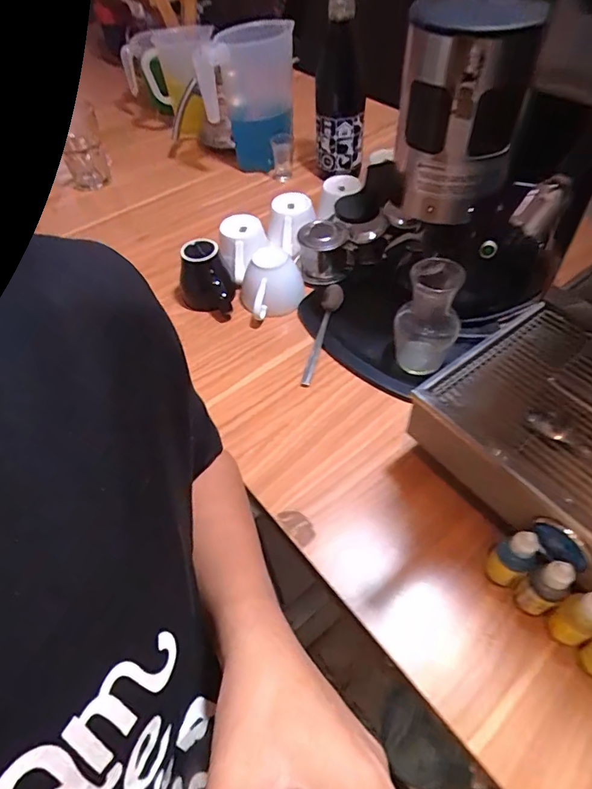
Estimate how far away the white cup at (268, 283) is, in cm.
64.4
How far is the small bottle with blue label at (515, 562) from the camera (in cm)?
39.4
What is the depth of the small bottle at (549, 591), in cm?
38.1
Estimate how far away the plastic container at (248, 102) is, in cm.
89.0
